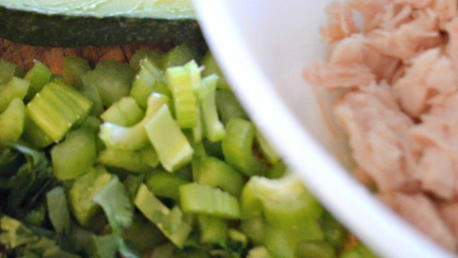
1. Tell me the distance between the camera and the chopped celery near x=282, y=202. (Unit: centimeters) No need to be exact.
roughly 24 cm
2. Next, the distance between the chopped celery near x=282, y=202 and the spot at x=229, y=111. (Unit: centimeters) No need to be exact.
roughly 3 cm
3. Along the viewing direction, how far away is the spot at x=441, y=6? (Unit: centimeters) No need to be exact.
roughly 24 cm
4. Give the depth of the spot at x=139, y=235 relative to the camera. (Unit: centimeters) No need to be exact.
roughly 26 cm
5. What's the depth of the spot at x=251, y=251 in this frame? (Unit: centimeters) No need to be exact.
roughly 25 cm
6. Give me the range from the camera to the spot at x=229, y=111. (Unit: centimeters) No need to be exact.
roughly 27 cm
